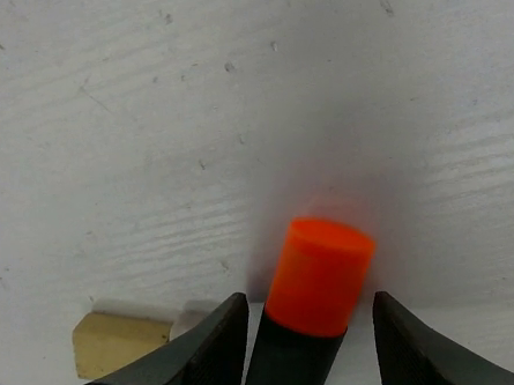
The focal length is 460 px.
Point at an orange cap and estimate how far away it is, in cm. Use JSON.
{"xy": [325, 257], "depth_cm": 12.8}
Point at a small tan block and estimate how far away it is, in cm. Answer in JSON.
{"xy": [110, 341], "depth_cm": 15.2}
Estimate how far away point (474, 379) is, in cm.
7.7
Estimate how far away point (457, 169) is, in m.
0.131
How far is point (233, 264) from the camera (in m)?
0.149
